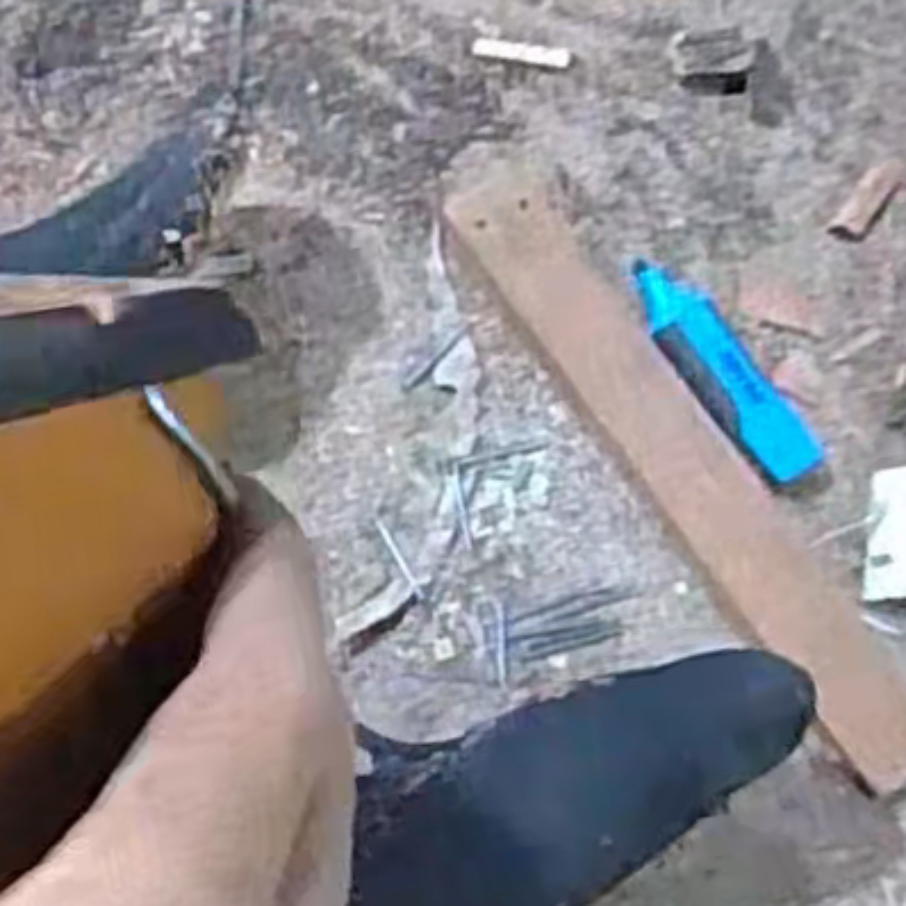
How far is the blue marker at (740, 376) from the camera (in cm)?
54.2
